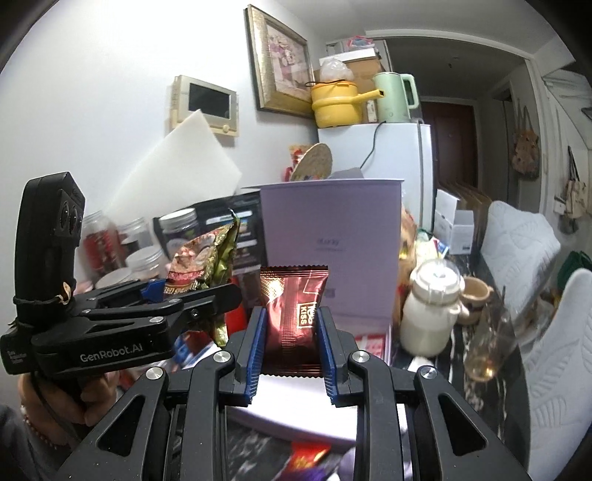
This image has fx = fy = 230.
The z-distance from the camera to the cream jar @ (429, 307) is 11.1 inches.
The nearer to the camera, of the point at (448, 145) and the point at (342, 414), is the point at (342, 414).
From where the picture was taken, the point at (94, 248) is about 11.5 inches away.
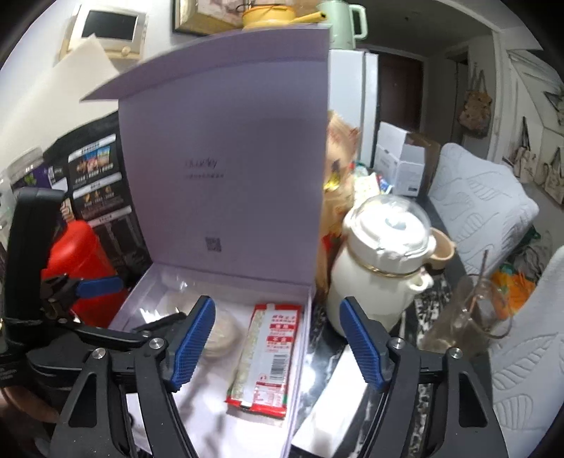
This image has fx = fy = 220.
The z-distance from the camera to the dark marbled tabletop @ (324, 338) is 9.5 inches.
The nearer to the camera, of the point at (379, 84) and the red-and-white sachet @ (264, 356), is the red-and-white sachet @ (264, 356).
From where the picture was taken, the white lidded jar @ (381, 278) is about 6.7 inches away.
